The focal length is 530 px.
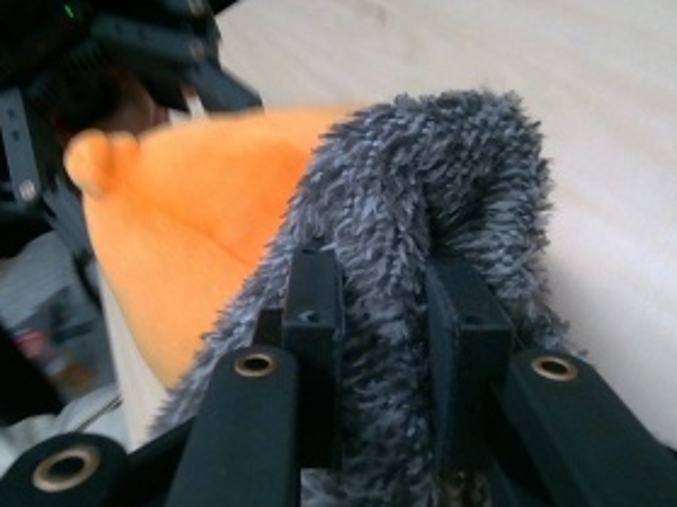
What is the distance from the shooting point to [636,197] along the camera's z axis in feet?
0.708

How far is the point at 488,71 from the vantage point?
0.302m

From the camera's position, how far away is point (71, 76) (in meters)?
0.202

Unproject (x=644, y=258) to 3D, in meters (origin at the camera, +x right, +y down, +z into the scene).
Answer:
(0.114, 0.002, 0.199)

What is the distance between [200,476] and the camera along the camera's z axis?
0.049 m

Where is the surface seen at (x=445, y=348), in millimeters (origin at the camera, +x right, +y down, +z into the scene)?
(15, 13, 75)

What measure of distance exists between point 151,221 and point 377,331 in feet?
0.269

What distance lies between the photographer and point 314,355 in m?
0.071

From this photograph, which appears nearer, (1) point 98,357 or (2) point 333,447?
(2) point 333,447

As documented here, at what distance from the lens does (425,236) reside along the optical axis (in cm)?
9.0

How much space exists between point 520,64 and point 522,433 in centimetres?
27.7

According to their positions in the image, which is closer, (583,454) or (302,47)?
(583,454)

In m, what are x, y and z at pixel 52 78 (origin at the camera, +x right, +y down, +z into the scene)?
(-0.110, -0.067, 0.197)

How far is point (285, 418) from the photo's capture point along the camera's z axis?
58 millimetres

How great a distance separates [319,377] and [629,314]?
15.6 cm

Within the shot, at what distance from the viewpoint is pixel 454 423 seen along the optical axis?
74 millimetres

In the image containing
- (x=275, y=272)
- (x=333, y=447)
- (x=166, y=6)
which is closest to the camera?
(x=333, y=447)

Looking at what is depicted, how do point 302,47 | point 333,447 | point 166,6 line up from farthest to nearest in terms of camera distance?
point 302,47 > point 166,6 > point 333,447

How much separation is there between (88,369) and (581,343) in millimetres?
1279

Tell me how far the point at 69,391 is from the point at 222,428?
1337 mm

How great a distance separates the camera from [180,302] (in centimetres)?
13.8

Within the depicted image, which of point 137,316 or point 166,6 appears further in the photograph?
point 166,6

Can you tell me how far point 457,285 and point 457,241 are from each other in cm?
1.8
